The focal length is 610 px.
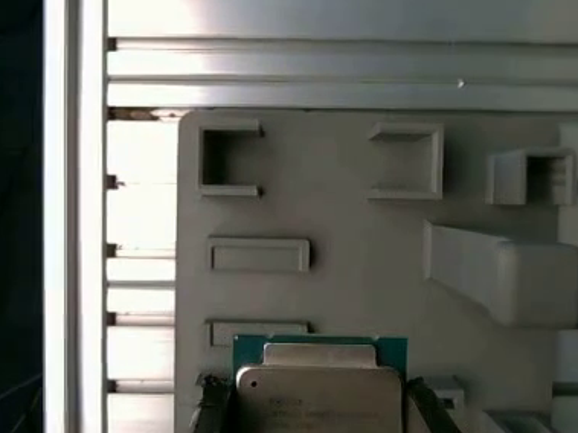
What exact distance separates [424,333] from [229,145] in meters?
0.15

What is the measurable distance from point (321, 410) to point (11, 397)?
1.21 metres

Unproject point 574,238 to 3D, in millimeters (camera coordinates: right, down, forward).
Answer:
(166, 13, 352)

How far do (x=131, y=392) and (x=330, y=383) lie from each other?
0.24 meters

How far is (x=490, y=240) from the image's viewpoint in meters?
0.23

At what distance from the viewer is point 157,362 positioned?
1.162 feet

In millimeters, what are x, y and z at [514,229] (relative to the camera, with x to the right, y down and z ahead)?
(128, 7, 345)

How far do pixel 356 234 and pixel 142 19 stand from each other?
0.17 metres

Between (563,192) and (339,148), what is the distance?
0.394ft

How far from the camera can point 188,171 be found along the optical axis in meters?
0.34

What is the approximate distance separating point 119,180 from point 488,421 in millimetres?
252

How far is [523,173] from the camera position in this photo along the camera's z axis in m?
0.30

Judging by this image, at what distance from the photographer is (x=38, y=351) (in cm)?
117.7

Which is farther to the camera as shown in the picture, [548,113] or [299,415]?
[548,113]

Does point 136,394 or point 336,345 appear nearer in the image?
point 336,345

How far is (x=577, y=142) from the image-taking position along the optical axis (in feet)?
1.15

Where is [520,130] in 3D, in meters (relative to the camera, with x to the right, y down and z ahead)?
(0.132, -0.049, 0.344)

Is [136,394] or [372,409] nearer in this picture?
[372,409]

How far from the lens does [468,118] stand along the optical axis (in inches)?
13.53

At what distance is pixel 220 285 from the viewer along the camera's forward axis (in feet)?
1.12

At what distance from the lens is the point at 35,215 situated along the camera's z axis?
116.1 centimetres
